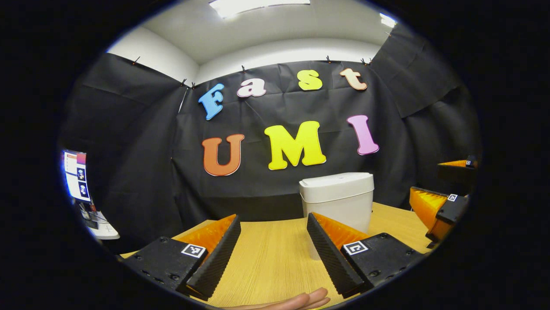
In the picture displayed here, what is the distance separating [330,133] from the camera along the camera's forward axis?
0.74 m

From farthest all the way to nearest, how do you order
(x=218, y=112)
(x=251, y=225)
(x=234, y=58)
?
1. (x=234, y=58)
2. (x=218, y=112)
3. (x=251, y=225)

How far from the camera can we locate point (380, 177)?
64.9 centimetres

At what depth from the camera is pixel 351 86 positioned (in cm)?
76.5

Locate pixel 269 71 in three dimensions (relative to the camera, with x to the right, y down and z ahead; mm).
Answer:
(-42, -713, 870)

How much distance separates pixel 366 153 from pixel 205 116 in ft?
3.40

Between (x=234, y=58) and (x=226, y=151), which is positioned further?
(x=234, y=58)

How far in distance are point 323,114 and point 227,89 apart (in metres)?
0.68

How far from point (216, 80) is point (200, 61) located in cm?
88.3

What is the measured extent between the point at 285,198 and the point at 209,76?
1.36 m

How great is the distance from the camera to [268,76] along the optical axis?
2.822 ft

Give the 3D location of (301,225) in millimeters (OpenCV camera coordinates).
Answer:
(122, 362, 551)

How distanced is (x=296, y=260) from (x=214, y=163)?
0.66 meters

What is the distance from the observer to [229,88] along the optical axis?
2.776ft

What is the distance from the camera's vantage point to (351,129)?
72.9cm

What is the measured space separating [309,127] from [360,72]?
764 millimetres

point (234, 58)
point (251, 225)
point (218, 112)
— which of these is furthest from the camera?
point (234, 58)

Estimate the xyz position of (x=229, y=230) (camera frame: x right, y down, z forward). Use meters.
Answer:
(-0.040, 0.075, 0.102)

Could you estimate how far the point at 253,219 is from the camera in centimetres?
66.8

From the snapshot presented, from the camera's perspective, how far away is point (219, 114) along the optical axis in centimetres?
79.7

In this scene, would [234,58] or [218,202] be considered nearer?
[218,202]

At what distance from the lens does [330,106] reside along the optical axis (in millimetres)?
779

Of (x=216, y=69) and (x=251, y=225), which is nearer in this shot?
(x=251, y=225)
